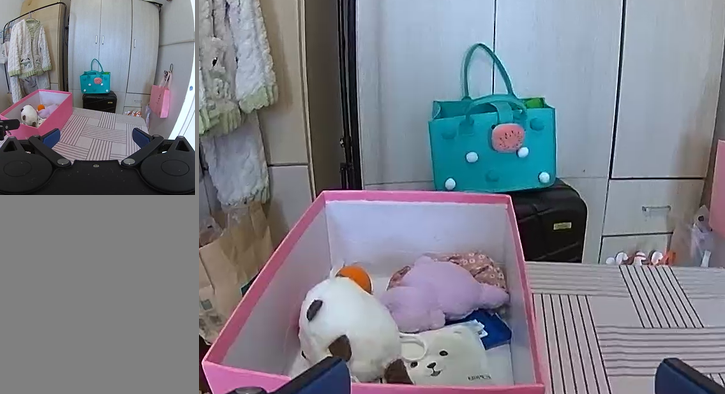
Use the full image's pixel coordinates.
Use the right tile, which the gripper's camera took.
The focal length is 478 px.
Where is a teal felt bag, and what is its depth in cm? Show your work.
Pixel: (491, 150)
Edge pixels: (429, 119), (555, 117)
Size in pixels = √((555 − 429)² + (119 − 117)²) = 126 px
Real size ≈ 28.9 cm
Depth = focal length × real size / size in pixels = 478 × 28.9 / 126 = 109.6 cm
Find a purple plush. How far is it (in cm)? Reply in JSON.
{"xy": [437, 295], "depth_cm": 42.0}
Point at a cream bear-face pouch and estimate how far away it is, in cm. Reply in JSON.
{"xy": [451, 363], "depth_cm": 37.2}
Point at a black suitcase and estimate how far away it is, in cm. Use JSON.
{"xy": [553, 227], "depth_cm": 113.8}
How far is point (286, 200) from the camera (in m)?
1.332
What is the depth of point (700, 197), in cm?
142.9
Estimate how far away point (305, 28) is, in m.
1.124
